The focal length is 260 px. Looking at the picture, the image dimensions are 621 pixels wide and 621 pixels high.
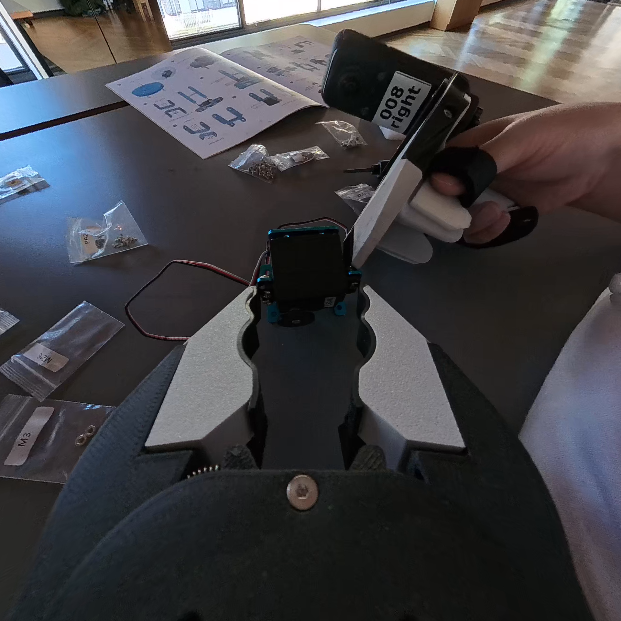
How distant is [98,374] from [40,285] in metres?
0.102

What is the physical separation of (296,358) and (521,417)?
14.3 centimetres

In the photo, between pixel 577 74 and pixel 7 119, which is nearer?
pixel 7 119

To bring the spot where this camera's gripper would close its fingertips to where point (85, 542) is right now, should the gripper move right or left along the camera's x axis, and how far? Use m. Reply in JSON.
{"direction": "left", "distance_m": 0.040}

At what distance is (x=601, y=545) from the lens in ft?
0.353

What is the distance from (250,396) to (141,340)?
0.147m

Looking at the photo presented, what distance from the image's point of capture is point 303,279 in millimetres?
141

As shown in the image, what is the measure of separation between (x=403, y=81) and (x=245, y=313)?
0.213m

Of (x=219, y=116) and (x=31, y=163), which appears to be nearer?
(x=31, y=163)

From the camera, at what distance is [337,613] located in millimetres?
37

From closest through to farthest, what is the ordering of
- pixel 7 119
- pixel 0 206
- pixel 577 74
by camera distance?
pixel 0 206, pixel 7 119, pixel 577 74

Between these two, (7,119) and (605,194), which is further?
(7,119)

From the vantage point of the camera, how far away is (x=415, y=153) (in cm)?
14.3

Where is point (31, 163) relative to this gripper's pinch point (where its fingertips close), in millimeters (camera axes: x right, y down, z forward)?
(-309, -150, 137)

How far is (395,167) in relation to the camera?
146mm

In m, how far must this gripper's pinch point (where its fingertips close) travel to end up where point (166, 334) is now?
0.110

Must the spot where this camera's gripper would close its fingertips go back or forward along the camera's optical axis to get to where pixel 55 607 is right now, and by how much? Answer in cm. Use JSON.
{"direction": "back", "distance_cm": 11.5}

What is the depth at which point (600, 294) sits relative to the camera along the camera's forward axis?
210mm

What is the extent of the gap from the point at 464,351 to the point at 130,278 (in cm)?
25.9

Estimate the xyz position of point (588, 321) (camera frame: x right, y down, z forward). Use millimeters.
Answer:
(202, 8, 189)

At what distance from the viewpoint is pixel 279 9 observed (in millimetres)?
3145

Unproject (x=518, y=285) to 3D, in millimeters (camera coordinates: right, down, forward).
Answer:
(171, -21, 214)

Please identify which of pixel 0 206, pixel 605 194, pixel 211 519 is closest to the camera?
pixel 211 519

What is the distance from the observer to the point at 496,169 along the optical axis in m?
0.150

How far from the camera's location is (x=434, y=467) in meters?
0.058

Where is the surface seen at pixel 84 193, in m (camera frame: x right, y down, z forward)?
(-0.230, -0.118, 0.264)

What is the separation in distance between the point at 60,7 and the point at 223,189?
570.7 cm
